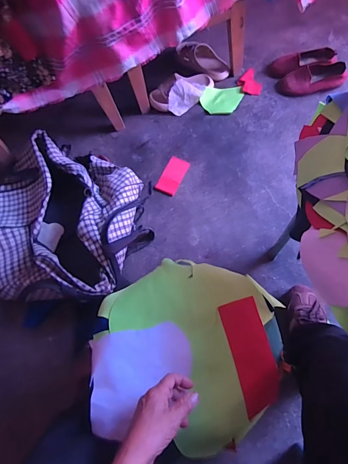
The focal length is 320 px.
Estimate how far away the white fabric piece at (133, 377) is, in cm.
51.1
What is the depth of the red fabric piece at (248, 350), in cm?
53.1
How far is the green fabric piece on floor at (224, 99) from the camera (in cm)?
105.8
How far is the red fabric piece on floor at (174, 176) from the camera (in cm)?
96.8
